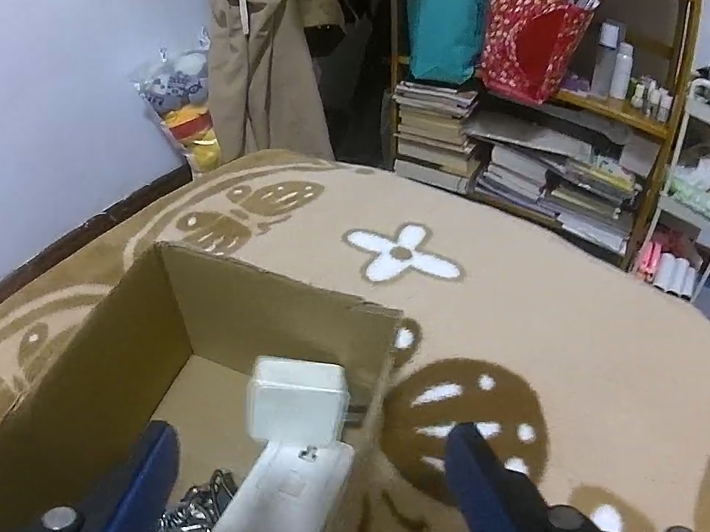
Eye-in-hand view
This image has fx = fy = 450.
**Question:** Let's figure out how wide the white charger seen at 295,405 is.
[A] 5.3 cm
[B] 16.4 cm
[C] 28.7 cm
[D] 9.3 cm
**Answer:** [A] 5.3 cm

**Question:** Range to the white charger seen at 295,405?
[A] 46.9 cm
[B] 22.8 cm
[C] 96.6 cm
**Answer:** [B] 22.8 cm

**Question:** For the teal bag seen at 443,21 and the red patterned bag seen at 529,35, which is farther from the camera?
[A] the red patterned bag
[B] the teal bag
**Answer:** [B] the teal bag

